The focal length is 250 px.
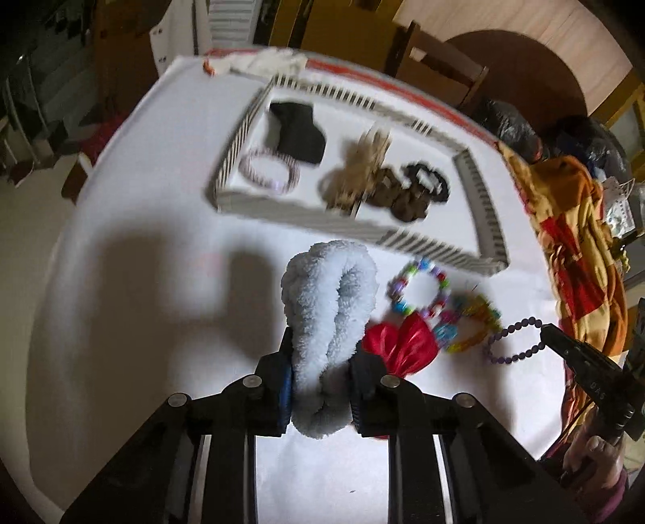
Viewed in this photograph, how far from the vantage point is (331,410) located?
0.087 metres

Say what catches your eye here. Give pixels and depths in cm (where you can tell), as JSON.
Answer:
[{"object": "fluffy white scrunchie", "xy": [328, 290], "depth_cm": 9.2}, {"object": "pink bracelet", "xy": [267, 173]}]

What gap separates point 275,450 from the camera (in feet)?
0.473

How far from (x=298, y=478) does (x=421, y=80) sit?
1.112 metres

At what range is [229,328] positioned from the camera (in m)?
0.169

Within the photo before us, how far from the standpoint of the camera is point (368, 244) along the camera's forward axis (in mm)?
230

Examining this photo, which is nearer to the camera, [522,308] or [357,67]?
[522,308]

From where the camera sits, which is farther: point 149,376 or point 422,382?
point 422,382

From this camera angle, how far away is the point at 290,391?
0.268 ft

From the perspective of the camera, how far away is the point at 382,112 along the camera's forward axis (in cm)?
30.4

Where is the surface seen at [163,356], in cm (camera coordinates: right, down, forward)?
(-11.6, 6.2, 14.6)

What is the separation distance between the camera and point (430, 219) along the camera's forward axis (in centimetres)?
27.3

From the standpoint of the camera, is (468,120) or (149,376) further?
(468,120)

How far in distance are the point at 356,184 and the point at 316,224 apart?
0.052m

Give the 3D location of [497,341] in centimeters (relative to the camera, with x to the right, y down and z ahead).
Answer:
(21.6, 8.8, 24.3)

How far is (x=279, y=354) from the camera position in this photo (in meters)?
0.092

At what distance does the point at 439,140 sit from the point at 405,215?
8.07 inches

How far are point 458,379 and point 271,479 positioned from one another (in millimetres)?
196
